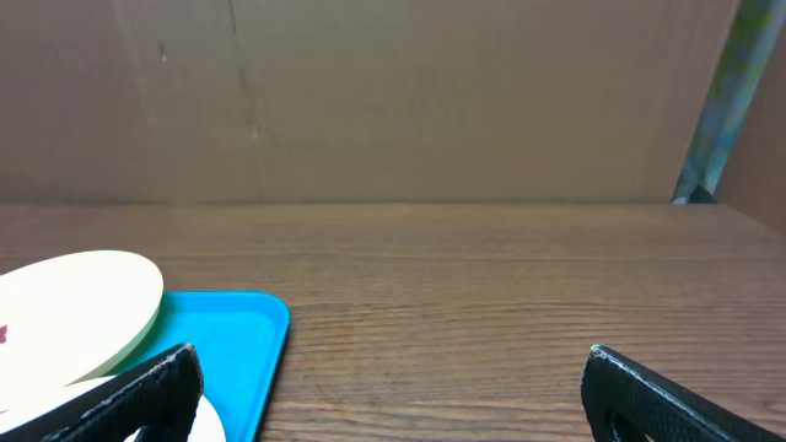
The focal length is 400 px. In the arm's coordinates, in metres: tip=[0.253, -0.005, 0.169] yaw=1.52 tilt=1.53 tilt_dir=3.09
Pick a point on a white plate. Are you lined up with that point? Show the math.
White plate: pixel (80, 300)
Where the gripper would land, going straight down: below the image
Gap right in the image ≈ -0.304 m
Gap up in the image ≈ 0.239 m
Image right, in the arm's axes = (cos(yaw), sin(yaw)) = (cos(1.52), sin(1.52)) = (0.051, 0.999)
Image up, in the arm's axes = (-sin(yaw), cos(yaw)) = (-0.999, 0.051)
Move = gap right × image right + gap up × image up = -0.304 × (0.051, 0.999) + 0.239 × (-0.999, 0.051) = (-0.254, -0.292) m
Target = tip + move = (0.253, -0.005) + (-0.254, -0.292) = (-0.001, -0.297) m
Distance to move = √((-0.254)² + (-0.292)²) = 0.387 m
Lined up (within 0.02 m)? 0.387 ≥ 0.02, so no
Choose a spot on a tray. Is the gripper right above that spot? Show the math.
Tray: pixel (233, 323)
Where the gripper would land, going straight down: below the image
Gap right in the image ≈ -0.145 m
Gap up in the image ≈ 0.217 m
Image right, in the arm's axes = (cos(yaw), sin(yaw)) = (cos(1.52), sin(1.52)) = (0.051, 0.999)
Image up, in the arm's axes = (-sin(yaw), cos(yaw)) = (-0.999, 0.051)
Move = gap right × image right + gap up × image up = -0.145 × (0.051, 0.999) + 0.217 × (-0.999, 0.051) = (-0.224, -0.134) m
Target = tip + move = (0.253, -0.005) + (-0.224, -0.134) = (0.029, -0.139) m
Distance to move = √((-0.224)² + (-0.134)²) = 0.261 m
Lined up (within 0.02 m)? 0.261 ≥ 0.02, so no
